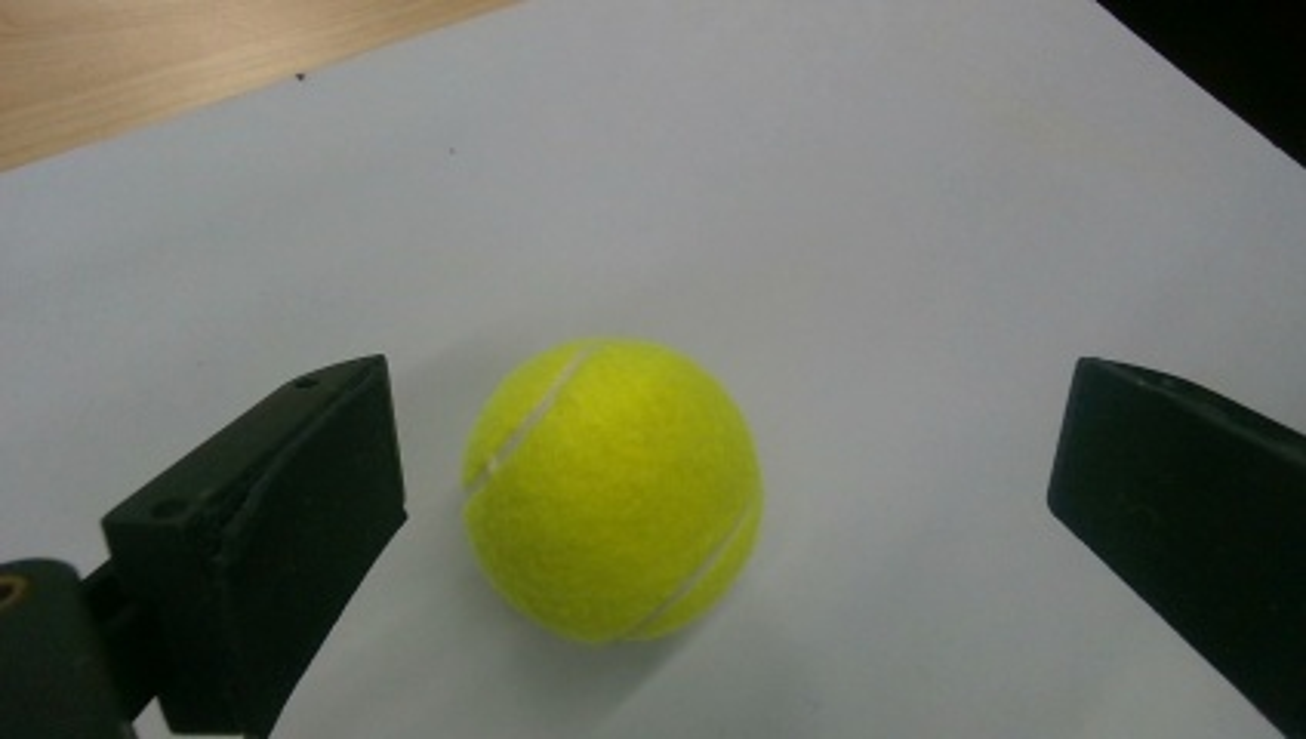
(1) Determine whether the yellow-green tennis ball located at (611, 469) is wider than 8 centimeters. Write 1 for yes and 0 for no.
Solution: 0
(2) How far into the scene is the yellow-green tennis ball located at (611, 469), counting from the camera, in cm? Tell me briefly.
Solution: 12.1 centimeters or so.
